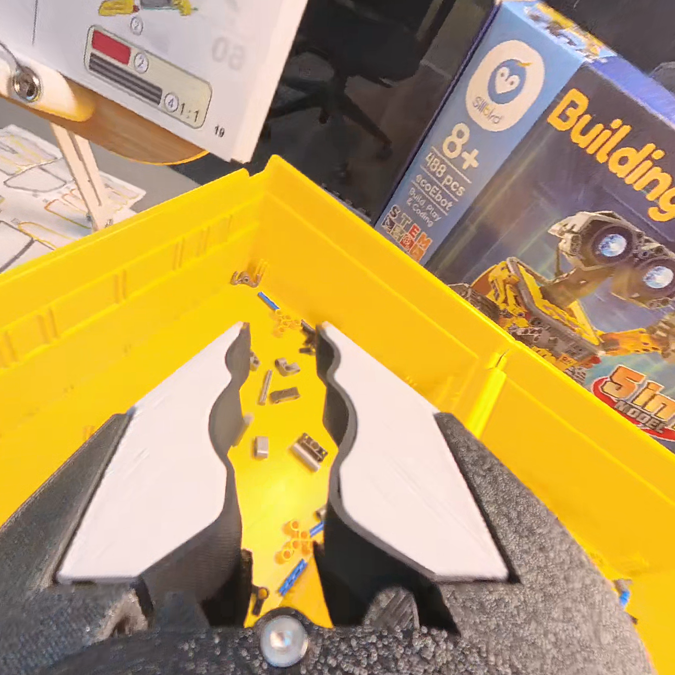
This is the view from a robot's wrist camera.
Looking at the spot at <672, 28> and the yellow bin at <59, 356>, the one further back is the spot at <672, 28>.
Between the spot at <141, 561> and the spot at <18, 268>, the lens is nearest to the spot at <141, 561>.
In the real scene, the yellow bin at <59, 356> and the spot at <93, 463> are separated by 184 mm, point to point.
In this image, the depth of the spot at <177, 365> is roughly 288 mm.
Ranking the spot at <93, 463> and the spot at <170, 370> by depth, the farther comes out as the spot at <170, 370>.
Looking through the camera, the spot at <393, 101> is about 2613 mm away.
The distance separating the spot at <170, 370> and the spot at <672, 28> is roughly 2464 mm.
